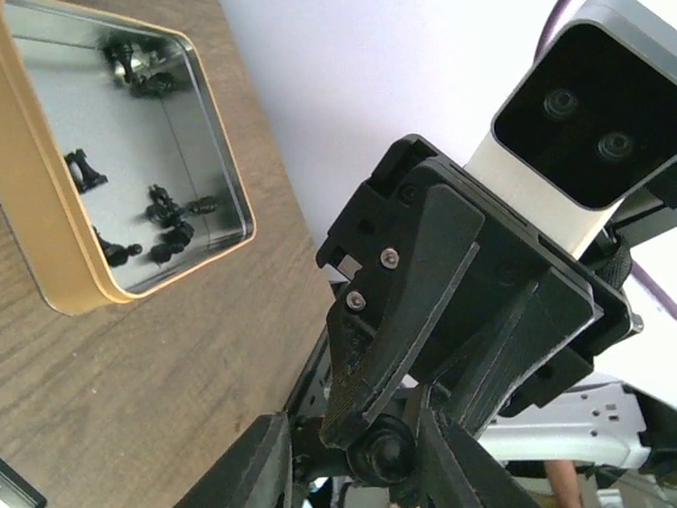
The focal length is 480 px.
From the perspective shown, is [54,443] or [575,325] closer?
[575,325]

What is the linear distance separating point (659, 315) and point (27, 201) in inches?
15.56

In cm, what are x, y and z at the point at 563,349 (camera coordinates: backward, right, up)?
(-16.4, 7.9, -3.3)

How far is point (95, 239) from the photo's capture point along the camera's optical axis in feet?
0.902

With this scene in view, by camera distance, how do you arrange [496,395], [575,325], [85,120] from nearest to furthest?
[496,395] < [575,325] < [85,120]

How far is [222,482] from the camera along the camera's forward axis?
6.3 cm

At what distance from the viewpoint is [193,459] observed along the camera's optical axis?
1.266 feet

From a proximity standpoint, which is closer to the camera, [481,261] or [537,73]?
[537,73]

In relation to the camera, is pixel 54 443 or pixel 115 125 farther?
pixel 115 125

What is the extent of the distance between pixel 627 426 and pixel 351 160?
475 millimetres

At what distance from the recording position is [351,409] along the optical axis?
102mm

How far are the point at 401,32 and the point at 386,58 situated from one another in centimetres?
3.6

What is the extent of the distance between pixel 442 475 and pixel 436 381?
9.4cm

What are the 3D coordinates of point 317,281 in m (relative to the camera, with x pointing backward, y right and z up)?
(-0.683, -0.030, -0.039)

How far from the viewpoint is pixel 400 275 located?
0.128 meters

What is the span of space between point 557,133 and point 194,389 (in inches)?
14.18

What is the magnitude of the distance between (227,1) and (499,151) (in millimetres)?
612

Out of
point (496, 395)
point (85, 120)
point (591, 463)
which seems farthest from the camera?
point (591, 463)

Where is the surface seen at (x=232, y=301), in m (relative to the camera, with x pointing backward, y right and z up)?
(-0.486, -0.106, -0.048)

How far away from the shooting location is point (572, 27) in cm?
11.4

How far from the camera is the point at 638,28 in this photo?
0.113 m

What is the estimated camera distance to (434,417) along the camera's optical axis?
0.083 meters

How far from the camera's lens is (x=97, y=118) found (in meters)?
0.371
